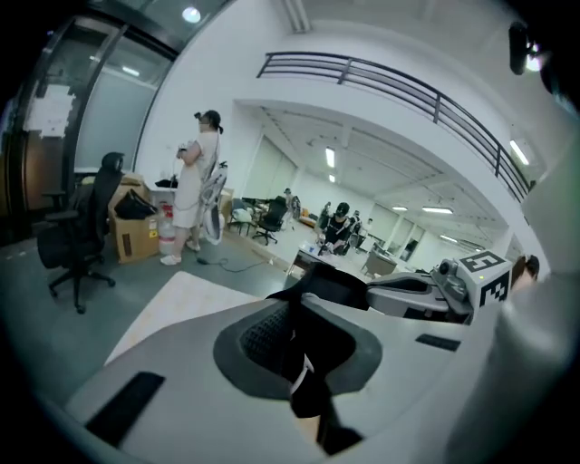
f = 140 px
From where the camera sits, does the spot at pixel x=271, y=289 lie nearer than the spot at pixel x=266, y=154? Yes or no?
yes

Tell me how much more distant the spot at pixel x=400, y=165 is than the spot at pixel x=278, y=276.
roughly 1.4 ft

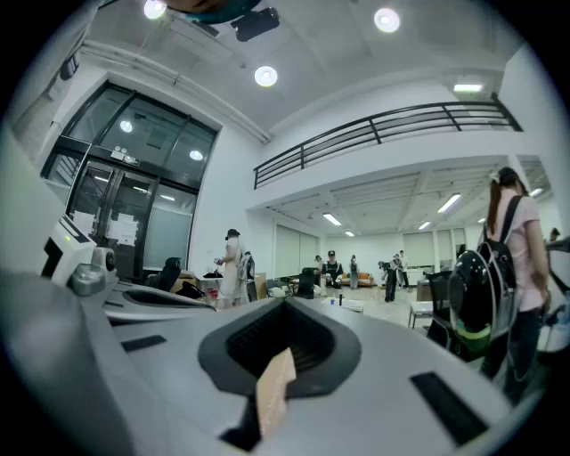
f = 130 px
From where the camera sits, does the spot at pixel x=256, y=170 lie nearer than the spot at pixel x=366, y=230? Yes or no?
yes

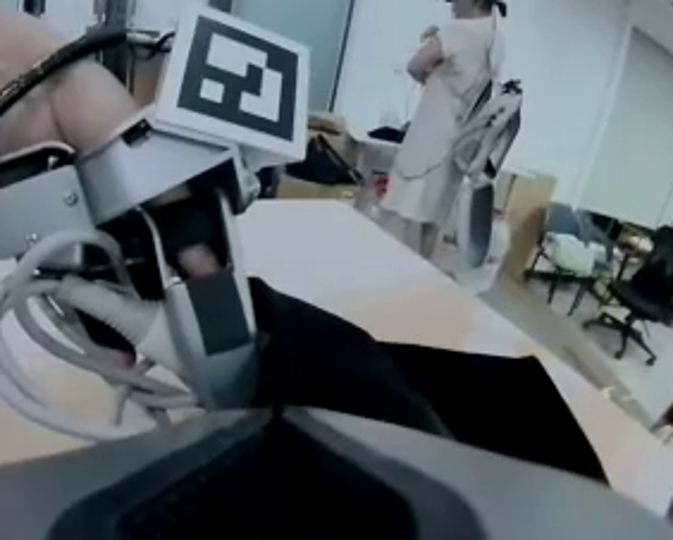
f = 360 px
From where the camera sits, does the spot at pixel x=251, y=228 lie nearer than the spot at pixel x=337, y=44? Yes or no?
yes

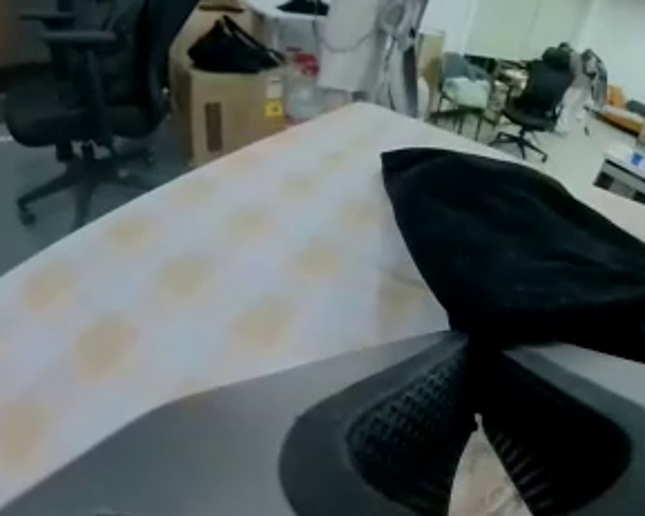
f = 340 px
From where the camera sits, does the spot at pixel x=186, y=148 lie nearer than the spot at pixel x=175, y=300? Yes or no?
no

